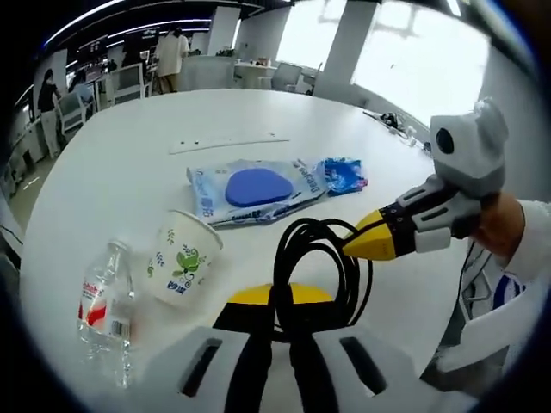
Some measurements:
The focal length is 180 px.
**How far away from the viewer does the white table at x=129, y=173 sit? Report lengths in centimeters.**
24.9 centimeters.

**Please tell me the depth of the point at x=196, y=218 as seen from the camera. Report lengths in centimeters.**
15.1 centimeters.

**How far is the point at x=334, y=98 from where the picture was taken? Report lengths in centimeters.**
248.4 centimeters.

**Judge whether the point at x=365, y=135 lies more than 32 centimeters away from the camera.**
Yes.

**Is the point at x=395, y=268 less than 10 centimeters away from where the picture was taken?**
No.

